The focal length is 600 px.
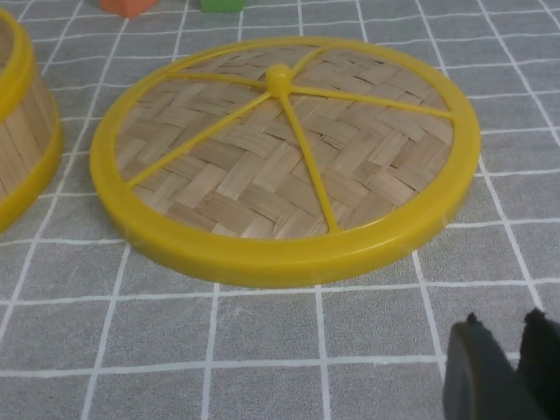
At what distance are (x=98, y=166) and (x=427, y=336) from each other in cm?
20.6

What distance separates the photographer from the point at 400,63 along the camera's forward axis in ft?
1.33

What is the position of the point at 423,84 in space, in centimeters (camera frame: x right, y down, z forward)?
(9.0, -7.9, 38.2)

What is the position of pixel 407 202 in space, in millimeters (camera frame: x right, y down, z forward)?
(65, -4, 305)

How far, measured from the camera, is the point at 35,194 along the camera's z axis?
352 millimetres

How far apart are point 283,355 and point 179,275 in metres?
0.07

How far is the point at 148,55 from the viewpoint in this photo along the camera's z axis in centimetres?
48.0

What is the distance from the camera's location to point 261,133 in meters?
0.34

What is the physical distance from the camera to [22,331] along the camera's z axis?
28.2cm

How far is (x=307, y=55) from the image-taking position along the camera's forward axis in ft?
1.31

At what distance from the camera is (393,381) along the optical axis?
253mm

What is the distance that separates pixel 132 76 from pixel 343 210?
236mm

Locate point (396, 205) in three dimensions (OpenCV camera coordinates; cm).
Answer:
(5.9, -0.2, 30.4)

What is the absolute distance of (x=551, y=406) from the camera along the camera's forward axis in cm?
9.4

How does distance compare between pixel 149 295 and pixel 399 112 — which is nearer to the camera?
pixel 149 295

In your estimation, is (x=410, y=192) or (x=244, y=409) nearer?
(x=244, y=409)

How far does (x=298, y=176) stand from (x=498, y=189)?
114 millimetres

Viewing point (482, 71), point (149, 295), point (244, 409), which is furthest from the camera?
point (482, 71)

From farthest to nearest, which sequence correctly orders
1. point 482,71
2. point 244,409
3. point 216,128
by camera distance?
point 482,71
point 216,128
point 244,409

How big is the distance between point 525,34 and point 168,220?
0.32m

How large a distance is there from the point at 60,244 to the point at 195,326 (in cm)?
9.9

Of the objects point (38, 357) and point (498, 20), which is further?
point (498, 20)

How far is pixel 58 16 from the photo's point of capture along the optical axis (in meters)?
0.55
